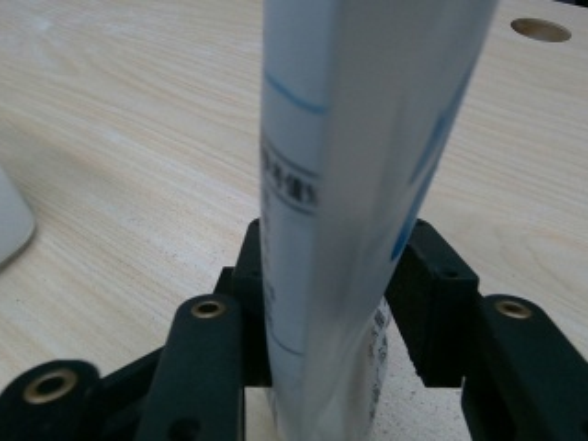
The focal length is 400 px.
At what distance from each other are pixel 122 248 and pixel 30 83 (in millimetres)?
164

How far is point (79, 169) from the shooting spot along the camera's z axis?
20.5 cm

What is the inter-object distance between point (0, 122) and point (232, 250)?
168 millimetres

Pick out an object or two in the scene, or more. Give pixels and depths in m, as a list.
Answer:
- tube [353, 184]: 0.048 m

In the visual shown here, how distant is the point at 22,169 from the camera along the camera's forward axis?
0.671 feet

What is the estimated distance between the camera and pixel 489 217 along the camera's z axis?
19.0 cm

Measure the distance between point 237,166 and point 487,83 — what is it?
190 millimetres

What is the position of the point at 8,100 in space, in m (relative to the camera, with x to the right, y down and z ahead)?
(-0.175, -0.074, 0.246)

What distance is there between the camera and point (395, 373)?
13.9 centimetres

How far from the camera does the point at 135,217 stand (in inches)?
7.28

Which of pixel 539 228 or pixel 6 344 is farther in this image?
pixel 539 228

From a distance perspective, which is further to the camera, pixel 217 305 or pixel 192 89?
pixel 192 89

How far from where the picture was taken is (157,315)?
0.153 m

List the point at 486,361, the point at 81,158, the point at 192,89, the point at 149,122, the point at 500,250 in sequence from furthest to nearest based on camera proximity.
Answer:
the point at 192,89, the point at 149,122, the point at 81,158, the point at 500,250, the point at 486,361

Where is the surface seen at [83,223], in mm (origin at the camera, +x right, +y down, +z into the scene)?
(-95, 1, 182)

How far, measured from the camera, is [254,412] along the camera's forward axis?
113 mm

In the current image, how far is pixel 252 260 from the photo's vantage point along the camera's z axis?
81 mm

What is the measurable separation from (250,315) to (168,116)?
0.635 feet
